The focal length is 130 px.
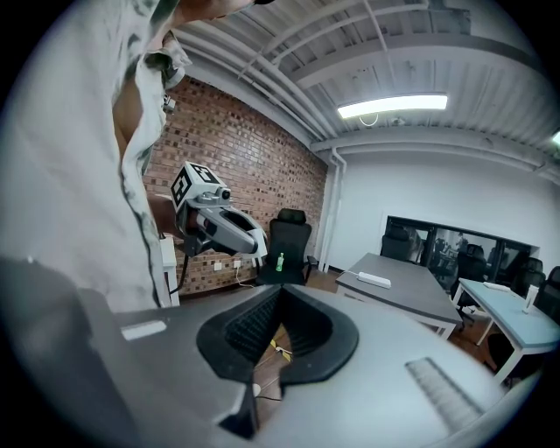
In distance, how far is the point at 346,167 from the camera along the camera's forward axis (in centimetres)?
218.0

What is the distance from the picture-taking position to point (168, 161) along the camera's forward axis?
0.84 metres

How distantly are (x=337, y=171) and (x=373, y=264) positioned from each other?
185.8 centimetres

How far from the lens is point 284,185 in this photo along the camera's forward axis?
184.1cm

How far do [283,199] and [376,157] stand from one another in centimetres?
187.4

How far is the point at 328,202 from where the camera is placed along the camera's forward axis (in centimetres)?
262.0

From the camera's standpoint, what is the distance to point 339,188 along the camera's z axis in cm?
231.0

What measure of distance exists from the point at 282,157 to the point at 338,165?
1197 mm

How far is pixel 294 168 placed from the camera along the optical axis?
75.66 inches

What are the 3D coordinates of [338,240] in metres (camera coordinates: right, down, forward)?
(1.067, 0.346, 2.369)

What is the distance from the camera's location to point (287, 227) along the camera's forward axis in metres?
1.48

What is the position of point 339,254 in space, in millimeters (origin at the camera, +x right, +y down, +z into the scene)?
(1095, 608, 2328)

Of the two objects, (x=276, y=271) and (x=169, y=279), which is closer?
(x=169, y=279)

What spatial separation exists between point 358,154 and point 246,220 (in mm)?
2767

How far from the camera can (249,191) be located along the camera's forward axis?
146.3 cm

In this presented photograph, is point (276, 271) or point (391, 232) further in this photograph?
point (391, 232)

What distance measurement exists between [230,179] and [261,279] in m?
1.03

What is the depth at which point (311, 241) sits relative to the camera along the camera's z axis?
8.717 ft

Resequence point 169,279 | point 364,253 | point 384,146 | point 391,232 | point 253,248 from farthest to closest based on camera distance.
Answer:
point 364,253 → point 391,232 → point 384,146 → point 169,279 → point 253,248

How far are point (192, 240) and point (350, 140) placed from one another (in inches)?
90.64

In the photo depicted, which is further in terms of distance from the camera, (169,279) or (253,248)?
(169,279)

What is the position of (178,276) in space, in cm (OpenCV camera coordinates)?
(-99.1, 52.4, 103.4)

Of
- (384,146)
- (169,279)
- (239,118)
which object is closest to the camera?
(169,279)
